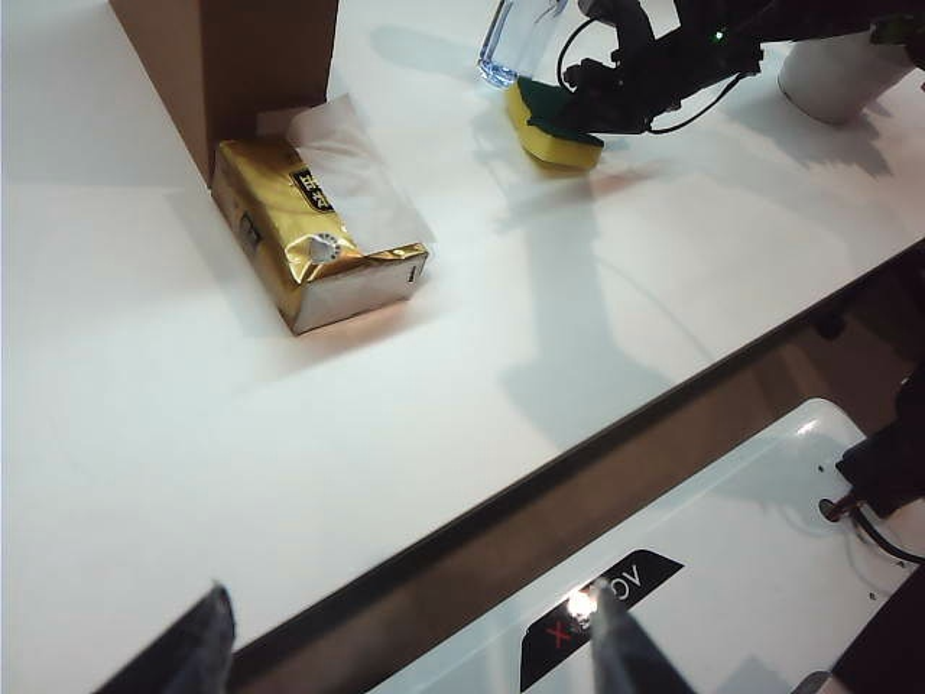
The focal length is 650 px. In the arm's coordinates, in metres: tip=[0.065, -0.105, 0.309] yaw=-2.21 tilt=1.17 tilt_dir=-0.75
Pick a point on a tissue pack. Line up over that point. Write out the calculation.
Tissue pack: pixel (323, 281)
Spot straight below the gripper: below the image
Error right in the image ~ -0.034 m
Error up in the image ~ 0.266 m
Image right, in the arm's axes = (cos(yaw), sin(yaw)) = (cos(-2.21), sin(-2.21)) = (-0.597, -0.803)
Image up, in the arm's axes = (-sin(yaw), cos(yaw)) = (0.803, -0.597)
Move = error right * image right + error up * image up = -0.034 * (-0.597, -0.803) + 0.266 * (0.803, -0.597) = (0.234, -0.132) m
Goal = tip + move = (0.065, -0.105) + (0.234, -0.132) = (0.299, -0.237) m
Distance to move = sqrt(0.234**2 + (-0.132)**2) = 0.269 m
Lined up already (within 0.02 m)? 0.269 >= 0.02, so no
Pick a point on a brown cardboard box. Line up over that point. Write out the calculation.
Brown cardboard box: pixel (226, 61)
Spot straight below the gripper: below the image
Error right in the image ~ -0.118 m
Error up in the image ~ 0.373 m
Image right, in the arm's axes = (cos(yaw), sin(yaw)) = (cos(-2.21), sin(-2.21)) = (-0.597, -0.803)
Image up, in the arm's axes = (-sin(yaw), cos(yaw)) = (0.803, -0.597)
Move = error right * image right + error up * image up = -0.118 * (-0.597, -0.803) + 0.373 * (0.803, -0.597) = (0.370, -0.128) m
Goal = tip + move = (0.065, -0.105) + (0.370, -0.128) = (0.435, -0.233) m
Distance to move = sqrt(0.370**2 + (-0.128)**2) = 0.392 m
Lined up already (within 0.02 m)? 0.392 >= 0.02, so no
